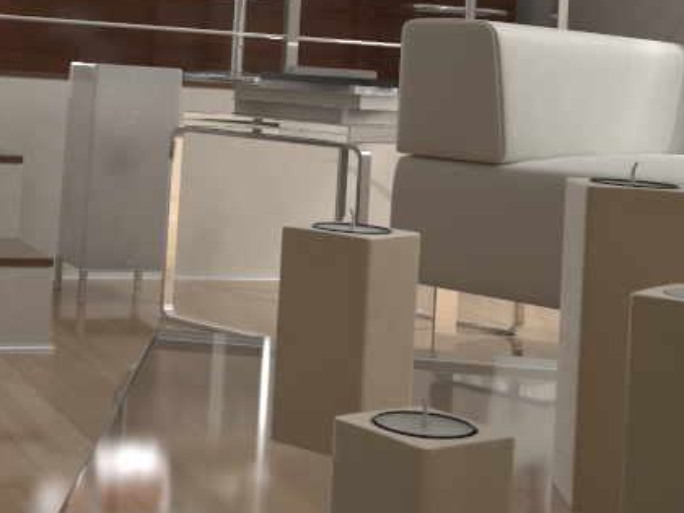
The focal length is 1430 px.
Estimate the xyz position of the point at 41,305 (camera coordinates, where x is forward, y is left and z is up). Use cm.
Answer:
(239, 50, -8)

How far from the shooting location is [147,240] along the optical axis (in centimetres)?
291

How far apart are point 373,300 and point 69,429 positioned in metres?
1.10

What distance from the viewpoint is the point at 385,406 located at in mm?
934

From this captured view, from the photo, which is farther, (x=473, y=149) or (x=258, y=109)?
(x=258, y=109)

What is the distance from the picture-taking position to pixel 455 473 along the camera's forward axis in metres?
0.73

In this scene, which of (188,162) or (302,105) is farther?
(188,162)

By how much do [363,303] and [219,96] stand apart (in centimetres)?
243

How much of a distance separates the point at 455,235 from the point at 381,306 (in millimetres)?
1198

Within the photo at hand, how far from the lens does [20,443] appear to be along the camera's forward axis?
1.83m

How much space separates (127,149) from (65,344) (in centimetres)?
55

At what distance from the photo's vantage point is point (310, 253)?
0.92m

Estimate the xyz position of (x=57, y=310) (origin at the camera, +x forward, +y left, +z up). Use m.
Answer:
(2.77, 0.55, -0.11)

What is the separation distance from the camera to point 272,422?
0.95m

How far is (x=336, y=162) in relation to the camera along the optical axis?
11.3ft

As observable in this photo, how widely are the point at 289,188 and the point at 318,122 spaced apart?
0.88 m

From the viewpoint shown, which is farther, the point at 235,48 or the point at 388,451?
the point at 235,48

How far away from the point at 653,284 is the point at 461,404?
292 mm

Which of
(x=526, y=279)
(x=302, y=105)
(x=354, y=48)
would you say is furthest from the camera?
(x=354, y=48)

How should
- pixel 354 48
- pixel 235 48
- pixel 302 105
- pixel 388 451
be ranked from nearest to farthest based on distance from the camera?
pixel 388 451 < pixel 302 105 < pixel 235 48 < pixel 354 48

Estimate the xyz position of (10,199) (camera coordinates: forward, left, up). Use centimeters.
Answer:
(259, 60, 10)

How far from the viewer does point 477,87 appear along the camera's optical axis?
6.77 feet

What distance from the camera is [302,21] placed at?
15.6 ft
